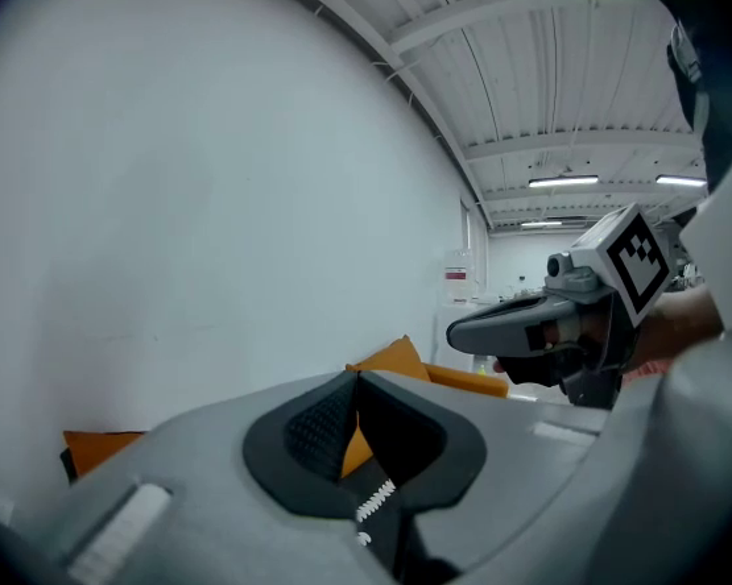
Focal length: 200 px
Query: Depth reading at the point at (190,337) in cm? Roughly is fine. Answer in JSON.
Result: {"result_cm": 44}
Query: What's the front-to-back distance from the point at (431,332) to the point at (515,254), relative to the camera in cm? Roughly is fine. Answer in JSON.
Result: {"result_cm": 336}
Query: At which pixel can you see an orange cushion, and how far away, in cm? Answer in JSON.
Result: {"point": [393, 357], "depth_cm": 100}
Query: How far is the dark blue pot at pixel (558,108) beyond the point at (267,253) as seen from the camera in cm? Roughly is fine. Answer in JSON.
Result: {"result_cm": null}
